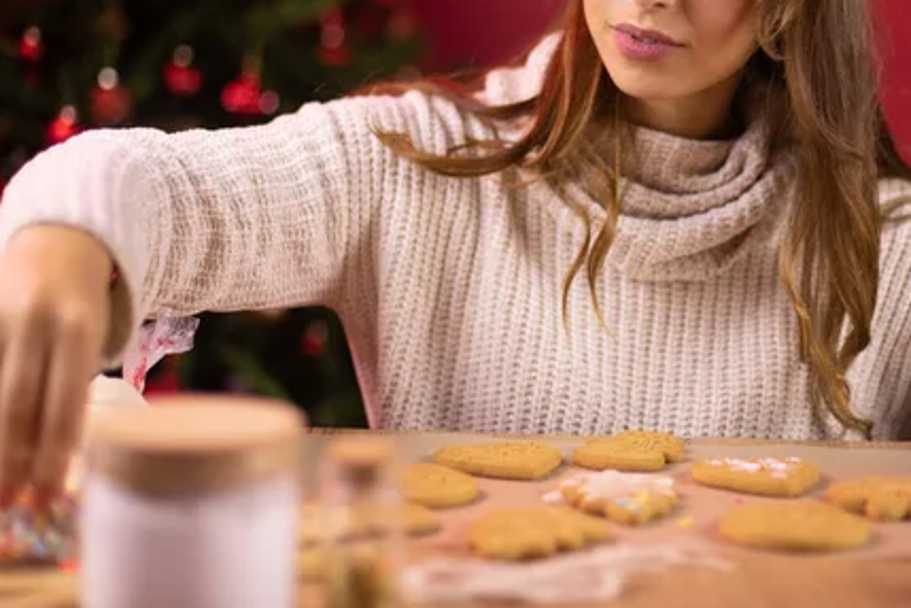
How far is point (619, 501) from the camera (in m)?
0.96
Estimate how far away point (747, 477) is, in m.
1.03
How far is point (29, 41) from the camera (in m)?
2.06
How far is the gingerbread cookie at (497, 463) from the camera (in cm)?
104.0
